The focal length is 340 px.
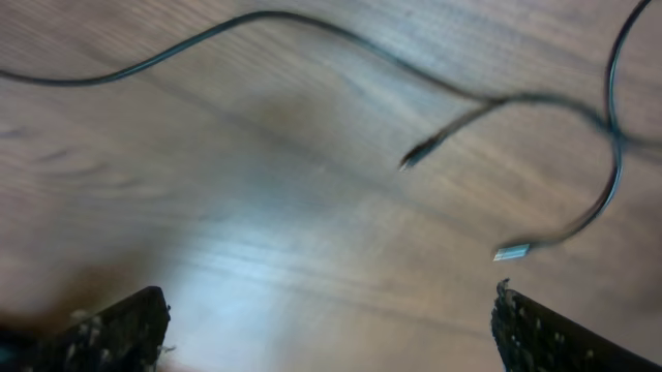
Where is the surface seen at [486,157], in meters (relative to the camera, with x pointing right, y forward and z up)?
(0.138, 0.299, 0.026)

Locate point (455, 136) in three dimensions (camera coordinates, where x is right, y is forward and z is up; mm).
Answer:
(108, 293, 43)

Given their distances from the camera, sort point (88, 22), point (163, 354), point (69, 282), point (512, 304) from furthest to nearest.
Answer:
point (163, 354)
point (69, 282)
point (88, 22)
point (512, 304)

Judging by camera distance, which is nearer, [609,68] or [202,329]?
[609,68]

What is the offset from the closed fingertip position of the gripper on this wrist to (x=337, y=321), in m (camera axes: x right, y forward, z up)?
(0.007, 0.252, -0.107)

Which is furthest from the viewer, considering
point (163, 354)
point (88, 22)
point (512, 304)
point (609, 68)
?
point (163, 354)

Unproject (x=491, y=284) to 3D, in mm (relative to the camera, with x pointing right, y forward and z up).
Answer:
(163, 340, -100)

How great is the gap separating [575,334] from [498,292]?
311 millimetres

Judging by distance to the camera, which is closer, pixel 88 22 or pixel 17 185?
pixel 88 22

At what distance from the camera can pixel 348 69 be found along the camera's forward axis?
273mm

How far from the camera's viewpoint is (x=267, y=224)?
312 millimetres

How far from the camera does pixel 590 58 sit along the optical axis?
10.89 inches

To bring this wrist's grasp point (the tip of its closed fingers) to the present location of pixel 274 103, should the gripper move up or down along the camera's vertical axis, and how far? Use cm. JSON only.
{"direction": "up", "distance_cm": 10.2}

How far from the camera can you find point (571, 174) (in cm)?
30.7

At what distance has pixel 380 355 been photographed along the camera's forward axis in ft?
1.190

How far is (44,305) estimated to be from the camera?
1.084 ft

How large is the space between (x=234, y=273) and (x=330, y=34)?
233mm

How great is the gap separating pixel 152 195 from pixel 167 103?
84mm

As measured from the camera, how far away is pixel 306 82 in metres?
0.275

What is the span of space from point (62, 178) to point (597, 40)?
468 millimetres

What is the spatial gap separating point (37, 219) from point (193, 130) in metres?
0.171

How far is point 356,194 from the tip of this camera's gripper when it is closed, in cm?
21.3

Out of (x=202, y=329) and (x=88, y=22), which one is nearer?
(x=88, y=22)

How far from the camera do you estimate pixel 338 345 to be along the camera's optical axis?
0.357 m

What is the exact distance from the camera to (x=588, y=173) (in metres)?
0.307

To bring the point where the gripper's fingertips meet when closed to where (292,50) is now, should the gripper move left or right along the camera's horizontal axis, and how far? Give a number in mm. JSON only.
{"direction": "left", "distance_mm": 31}

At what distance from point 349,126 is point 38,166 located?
0.271 meters
